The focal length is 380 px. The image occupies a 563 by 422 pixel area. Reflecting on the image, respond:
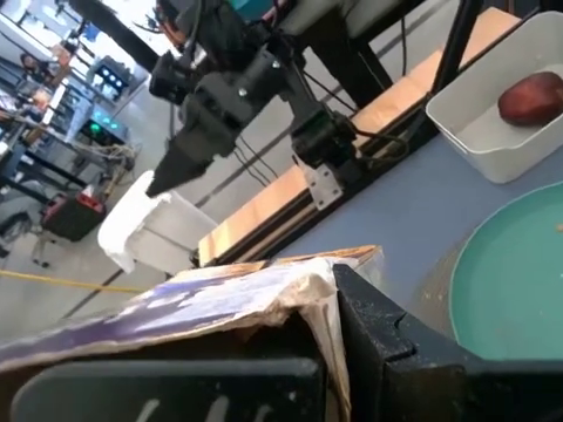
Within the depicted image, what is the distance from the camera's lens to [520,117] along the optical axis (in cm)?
45.7

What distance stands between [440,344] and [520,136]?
52.1 centimetres

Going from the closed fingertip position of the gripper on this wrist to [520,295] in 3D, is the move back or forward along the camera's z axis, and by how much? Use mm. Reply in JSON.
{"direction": "forward", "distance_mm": 276}

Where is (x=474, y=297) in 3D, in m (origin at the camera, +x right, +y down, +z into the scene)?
(0.214, 0.096, 0.407)

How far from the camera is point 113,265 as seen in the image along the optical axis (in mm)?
3126

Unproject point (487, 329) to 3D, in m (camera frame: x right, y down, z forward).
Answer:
(0.217, 0.125, 0.385)

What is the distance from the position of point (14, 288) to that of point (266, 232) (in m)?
4.868

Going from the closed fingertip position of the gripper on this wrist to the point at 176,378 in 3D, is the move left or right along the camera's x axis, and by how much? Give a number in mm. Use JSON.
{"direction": "left", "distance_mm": 25}

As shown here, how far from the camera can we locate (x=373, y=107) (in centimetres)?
70.4

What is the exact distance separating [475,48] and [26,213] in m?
4.390

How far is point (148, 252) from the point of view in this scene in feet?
6.321

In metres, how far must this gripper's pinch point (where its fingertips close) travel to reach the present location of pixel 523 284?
0.374

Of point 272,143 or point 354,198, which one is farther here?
point 272,143

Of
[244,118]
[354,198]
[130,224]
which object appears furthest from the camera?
[130,224]

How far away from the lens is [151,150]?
12.243ft

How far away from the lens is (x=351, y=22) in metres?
0.815

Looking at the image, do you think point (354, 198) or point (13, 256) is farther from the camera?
point (13, 256)

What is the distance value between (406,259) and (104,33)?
29.80 inches

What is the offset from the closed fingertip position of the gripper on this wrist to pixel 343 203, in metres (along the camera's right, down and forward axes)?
(0.089, -0.033, 0.529)

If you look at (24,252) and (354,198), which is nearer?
(354,198)

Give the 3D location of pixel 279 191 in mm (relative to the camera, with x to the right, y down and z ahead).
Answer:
(-2, -38, 761)

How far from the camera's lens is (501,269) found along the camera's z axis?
40.8 centimetres

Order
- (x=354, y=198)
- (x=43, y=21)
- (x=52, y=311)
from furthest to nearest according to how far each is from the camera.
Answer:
(x=43, y=21), (x=52, y=311), (x=354, y=198)

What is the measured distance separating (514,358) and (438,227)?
7.33 inches

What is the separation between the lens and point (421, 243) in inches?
19.75

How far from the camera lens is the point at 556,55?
48.9 cm
